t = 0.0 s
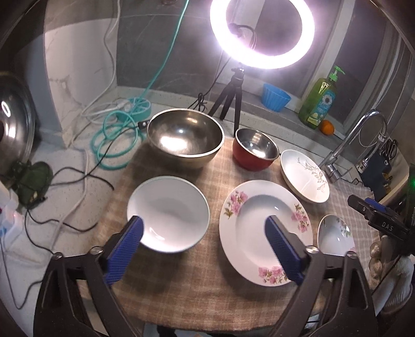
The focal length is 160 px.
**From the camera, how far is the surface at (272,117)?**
Maybe 505 millimeters.

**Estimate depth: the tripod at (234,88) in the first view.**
Roughly 371 millimeters.

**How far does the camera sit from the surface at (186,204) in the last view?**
Around 236 millimeters.

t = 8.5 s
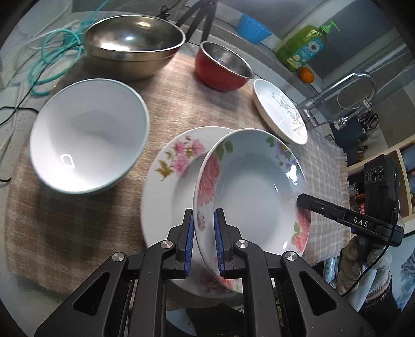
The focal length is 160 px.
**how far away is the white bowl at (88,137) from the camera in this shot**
Maybe 133 millimeters.

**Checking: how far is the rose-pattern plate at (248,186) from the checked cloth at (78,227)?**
I get 192 millimeters.

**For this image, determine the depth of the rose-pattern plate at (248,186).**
Maybe 177 millimeters.

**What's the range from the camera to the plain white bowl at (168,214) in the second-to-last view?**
It's roughly 243 millimeters from the lens.

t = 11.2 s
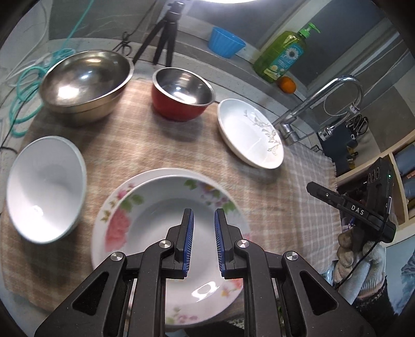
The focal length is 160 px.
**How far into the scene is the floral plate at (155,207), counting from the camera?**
Approximately 174 millimeters.

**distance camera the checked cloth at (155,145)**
The depth is 225 millimeters.

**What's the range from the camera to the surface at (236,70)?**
It's 406 millimeters away.

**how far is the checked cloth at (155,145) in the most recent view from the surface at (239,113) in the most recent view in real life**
I get 224 millimeters.

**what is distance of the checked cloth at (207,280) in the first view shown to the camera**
I'd estimate 199 millimeters.

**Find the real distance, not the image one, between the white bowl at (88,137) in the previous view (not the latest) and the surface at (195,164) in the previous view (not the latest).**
Looks like 123 millimeters.

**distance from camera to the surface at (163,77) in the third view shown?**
239 millimeters.

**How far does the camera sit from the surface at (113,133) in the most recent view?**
Around 202 millimeters.

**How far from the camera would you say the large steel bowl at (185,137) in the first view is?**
I'd say 329 millimeters.

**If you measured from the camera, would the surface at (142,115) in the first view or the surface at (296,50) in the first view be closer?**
Should be the surface at (296,50) in the first view.

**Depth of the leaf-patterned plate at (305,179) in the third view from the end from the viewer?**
389 millimeters.

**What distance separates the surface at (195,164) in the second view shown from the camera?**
174 millimeters, roughly.

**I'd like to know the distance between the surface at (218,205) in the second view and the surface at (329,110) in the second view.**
Approximately 817 millimeters.

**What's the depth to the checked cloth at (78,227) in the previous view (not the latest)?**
Its depth is about 114 millimeters.

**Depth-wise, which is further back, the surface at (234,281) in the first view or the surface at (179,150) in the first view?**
The farther one is the surface at (179,150) in the first view.

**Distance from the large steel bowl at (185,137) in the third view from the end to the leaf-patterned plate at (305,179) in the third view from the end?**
Roughly 345 millimeters in a straight line.

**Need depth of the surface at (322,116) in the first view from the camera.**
The camera is 458 millimeters from the surface at (322,116) in the first view.

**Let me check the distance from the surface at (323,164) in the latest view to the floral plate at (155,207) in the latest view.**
Approximately 661 millimeters.

